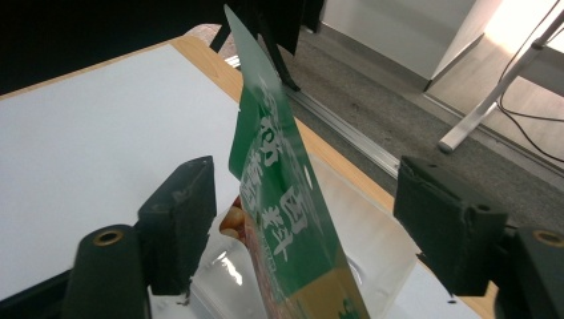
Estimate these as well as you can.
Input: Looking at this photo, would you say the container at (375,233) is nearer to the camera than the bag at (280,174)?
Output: no
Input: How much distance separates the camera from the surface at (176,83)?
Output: ~0.445 m
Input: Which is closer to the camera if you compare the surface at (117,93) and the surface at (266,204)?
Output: the surface at (266,204)
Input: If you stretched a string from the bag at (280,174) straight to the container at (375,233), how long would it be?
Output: ~0.147 m
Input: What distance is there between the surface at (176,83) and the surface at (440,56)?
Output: ~1.388 m
